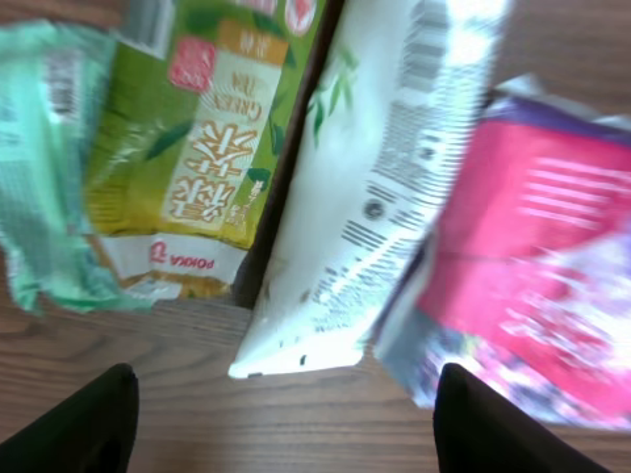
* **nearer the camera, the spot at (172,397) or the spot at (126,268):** spot at (126,268)
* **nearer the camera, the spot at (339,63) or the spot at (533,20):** spot at (339,63)
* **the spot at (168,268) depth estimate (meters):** 0.17
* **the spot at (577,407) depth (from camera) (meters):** 0.18
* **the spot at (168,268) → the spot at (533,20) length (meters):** 0.18
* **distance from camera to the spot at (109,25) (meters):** 0.17
